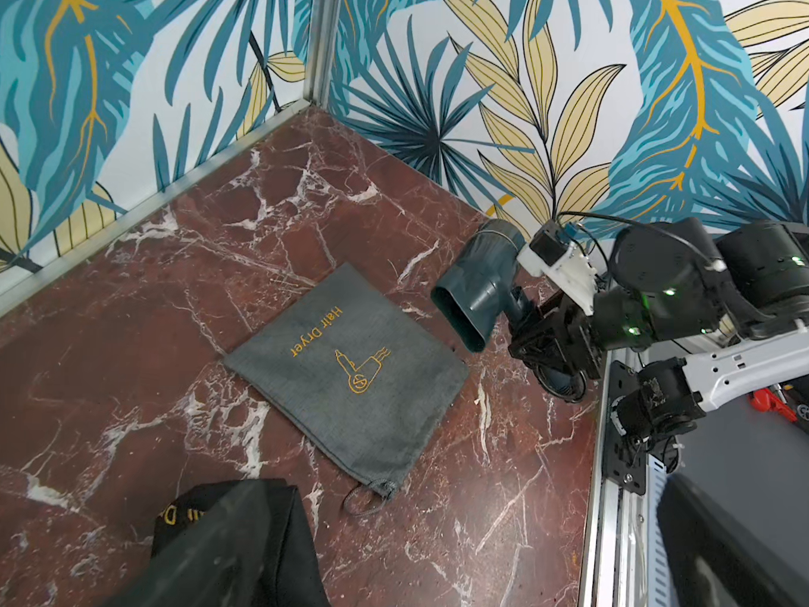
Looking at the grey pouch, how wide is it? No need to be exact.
approx. 247 mm

